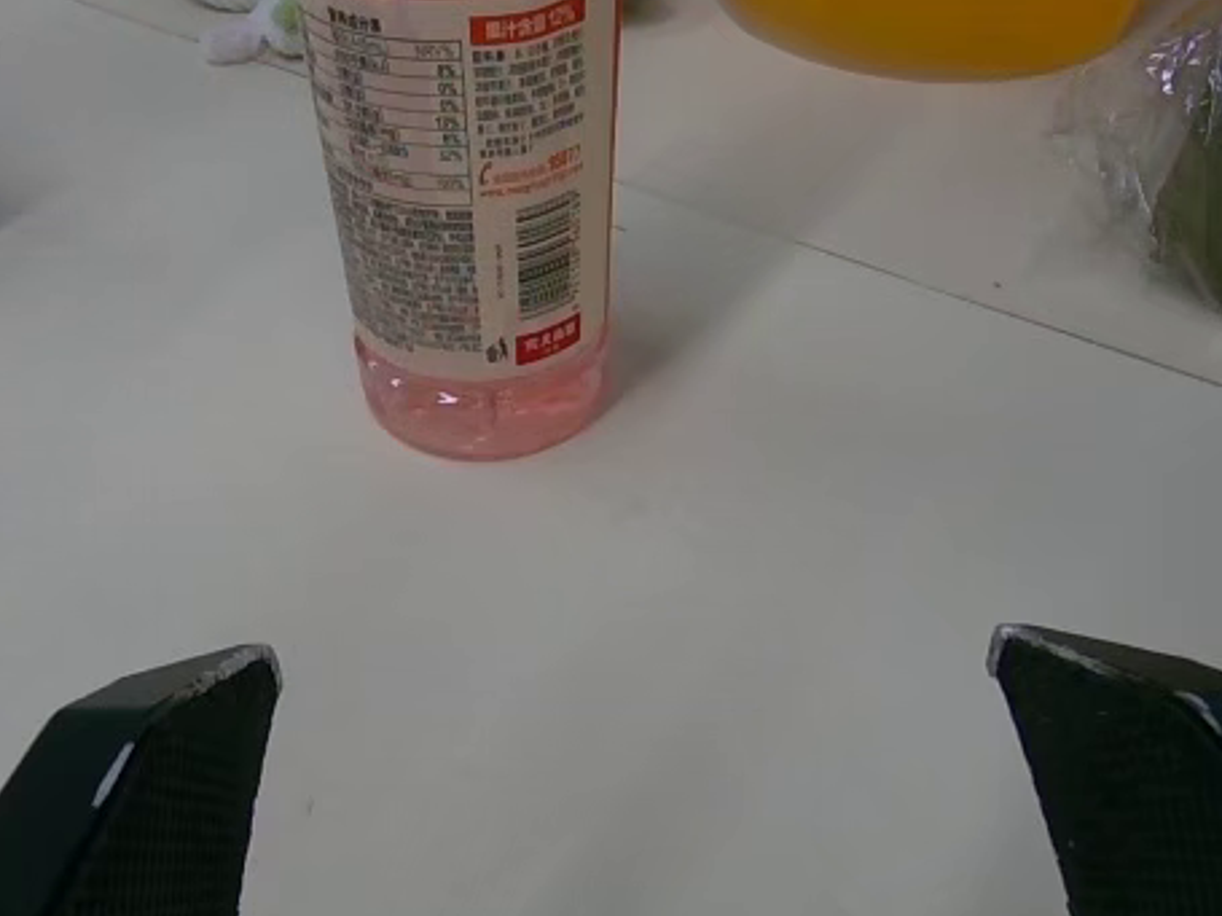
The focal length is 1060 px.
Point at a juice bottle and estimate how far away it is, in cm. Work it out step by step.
Location: (460, 197)
Opposite edges: (334, 209), (611, 209)
Size in the image = 611 − 334 = 277 px
Actual size ≈ 5.7 cm
Depth = focal length × actual size / size in the image = 1060 × 5.7 / 277 = 21.8 cm
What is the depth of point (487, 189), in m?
0.202
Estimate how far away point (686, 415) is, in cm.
26.5
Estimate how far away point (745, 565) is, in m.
0.234
